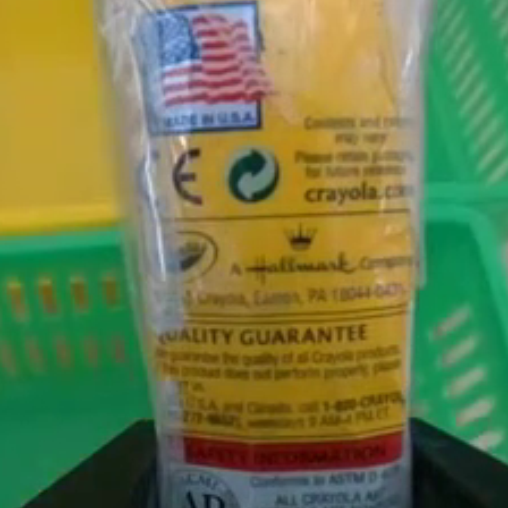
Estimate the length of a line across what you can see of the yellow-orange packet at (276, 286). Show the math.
Actual size ≈ 3.2 cm
Endpoints: (141, 286), (413, 286)
Size in pixels = 413 - 141 = 272 px
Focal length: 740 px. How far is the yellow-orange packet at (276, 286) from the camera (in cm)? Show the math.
Distance from the camera = focal length * actual size / size in pixels = 740 * 3.2 / 272 = 8.7 cm
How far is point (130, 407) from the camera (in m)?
0.197
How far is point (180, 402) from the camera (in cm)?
8.9
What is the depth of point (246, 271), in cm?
8.3
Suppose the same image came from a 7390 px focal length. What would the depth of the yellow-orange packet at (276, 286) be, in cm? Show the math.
Distance from the camera = focal length * actual size / size in pixels = 7390 * 3.2 / 272 = 86.9 cm
